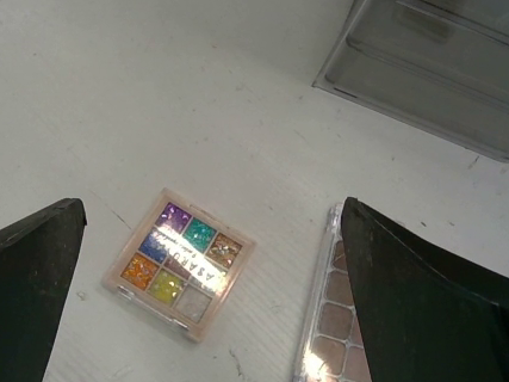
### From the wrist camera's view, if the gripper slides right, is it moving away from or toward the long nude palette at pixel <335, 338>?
toward

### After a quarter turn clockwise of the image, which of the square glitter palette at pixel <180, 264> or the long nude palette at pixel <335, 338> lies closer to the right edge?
the square glitter palette

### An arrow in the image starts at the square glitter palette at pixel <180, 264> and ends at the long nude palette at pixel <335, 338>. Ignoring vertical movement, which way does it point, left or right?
right

